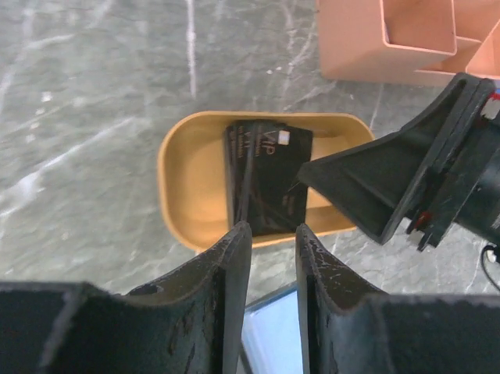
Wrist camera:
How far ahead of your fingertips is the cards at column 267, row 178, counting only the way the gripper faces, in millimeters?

98

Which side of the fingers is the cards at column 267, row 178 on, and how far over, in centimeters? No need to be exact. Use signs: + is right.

-1

